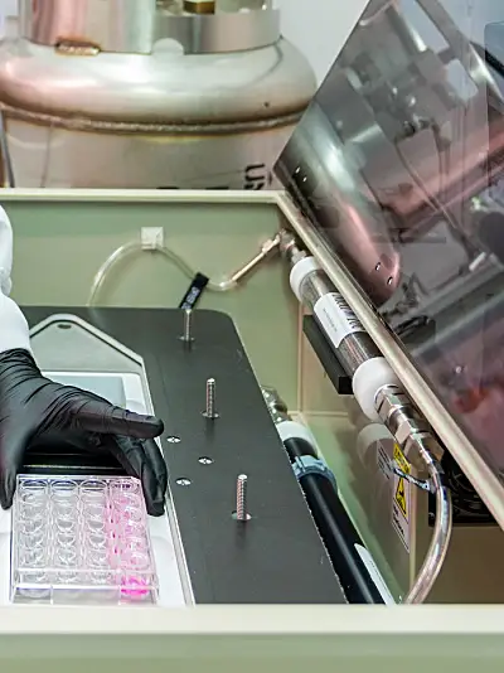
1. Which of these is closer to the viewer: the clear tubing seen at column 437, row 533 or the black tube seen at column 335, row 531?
the clear tubing
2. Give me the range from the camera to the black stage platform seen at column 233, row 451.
1.28 m
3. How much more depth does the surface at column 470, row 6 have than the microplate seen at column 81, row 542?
0.22 m
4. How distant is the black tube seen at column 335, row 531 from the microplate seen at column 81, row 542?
0.28 m
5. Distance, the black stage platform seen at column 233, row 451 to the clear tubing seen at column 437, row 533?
0.21 m
